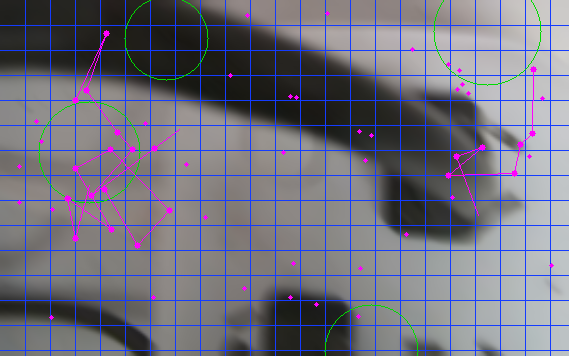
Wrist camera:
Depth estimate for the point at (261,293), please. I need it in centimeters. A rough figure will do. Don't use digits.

eleven centimetres

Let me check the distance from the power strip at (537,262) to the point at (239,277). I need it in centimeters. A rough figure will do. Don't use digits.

six centimetres

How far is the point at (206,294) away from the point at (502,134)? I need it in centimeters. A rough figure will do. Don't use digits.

seven centimetres

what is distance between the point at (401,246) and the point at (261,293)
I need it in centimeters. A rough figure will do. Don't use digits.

three centimetres

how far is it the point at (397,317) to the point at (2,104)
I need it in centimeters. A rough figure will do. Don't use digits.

thirteen centimetres

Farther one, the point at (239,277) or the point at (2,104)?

the point at (2,104)

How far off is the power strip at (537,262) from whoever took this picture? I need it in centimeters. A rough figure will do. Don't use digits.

ten centimetres

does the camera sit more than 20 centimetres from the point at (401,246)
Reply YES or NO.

NO

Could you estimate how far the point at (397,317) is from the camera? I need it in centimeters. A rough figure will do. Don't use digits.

eleven centimetres

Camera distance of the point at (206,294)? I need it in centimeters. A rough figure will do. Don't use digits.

twelve centimetres

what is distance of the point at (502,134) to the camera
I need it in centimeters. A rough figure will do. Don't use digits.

ten centimetres

